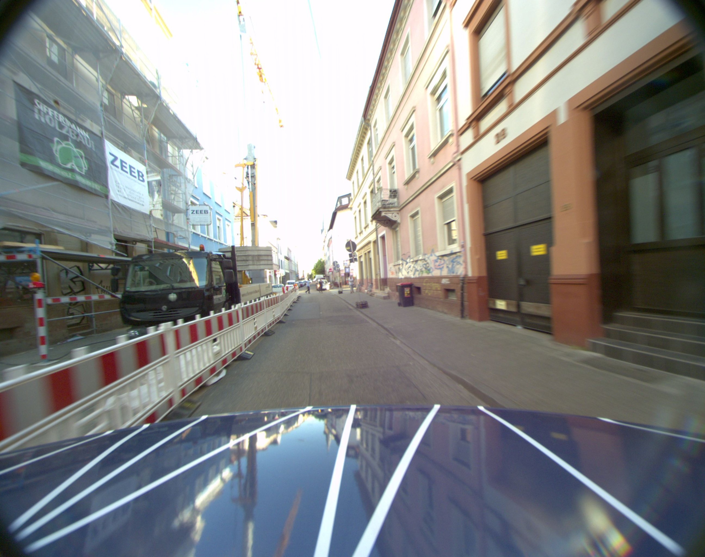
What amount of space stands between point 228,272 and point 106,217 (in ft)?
23.1

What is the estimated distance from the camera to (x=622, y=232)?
383 centimetres

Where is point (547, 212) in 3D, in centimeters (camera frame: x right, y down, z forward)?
(368, -130, 470)

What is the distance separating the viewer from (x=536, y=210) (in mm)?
4954

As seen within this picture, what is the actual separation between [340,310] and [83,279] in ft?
32.3

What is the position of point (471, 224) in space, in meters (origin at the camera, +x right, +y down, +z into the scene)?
(3.11, -1.51, 6.55)

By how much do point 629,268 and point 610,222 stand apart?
0.77m

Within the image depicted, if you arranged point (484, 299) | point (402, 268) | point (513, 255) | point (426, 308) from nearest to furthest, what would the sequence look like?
point (513, 255), point (484, 299), point (426, 308), point (402, 268)

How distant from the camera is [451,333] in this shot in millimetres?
6390

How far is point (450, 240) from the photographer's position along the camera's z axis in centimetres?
837

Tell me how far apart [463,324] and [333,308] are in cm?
848

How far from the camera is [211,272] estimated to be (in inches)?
273

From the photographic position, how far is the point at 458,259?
731cm

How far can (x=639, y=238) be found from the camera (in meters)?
3.74

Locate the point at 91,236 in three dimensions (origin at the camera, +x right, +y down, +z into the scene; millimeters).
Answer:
(-8243, -1393, 7783)

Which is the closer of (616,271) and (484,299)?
(616,271)

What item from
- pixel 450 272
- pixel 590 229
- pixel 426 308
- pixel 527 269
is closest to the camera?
pixel 590 229

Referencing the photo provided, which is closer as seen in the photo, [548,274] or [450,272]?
[548,274]

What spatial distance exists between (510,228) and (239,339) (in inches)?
252

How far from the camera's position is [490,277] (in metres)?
6.41

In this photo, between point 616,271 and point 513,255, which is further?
point 513,255

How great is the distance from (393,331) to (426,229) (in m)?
4.31

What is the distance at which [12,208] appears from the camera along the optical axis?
5.59 m
